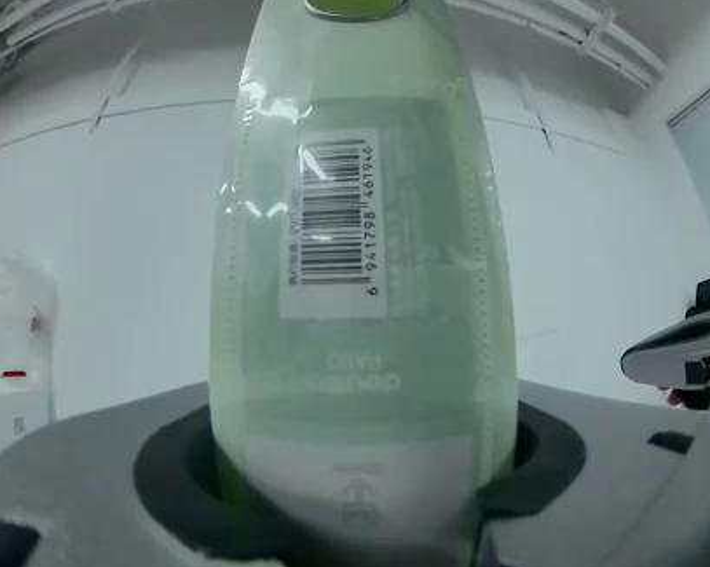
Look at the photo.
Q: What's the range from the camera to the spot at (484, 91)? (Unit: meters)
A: About 1.15 m
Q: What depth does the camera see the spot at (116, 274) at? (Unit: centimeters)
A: About 80 cm
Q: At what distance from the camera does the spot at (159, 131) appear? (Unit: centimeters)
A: About 91 cm
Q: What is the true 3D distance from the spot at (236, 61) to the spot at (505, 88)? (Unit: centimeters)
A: About 158 cm
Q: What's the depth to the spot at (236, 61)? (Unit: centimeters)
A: About 104 cm
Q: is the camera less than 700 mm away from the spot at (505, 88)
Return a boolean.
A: False
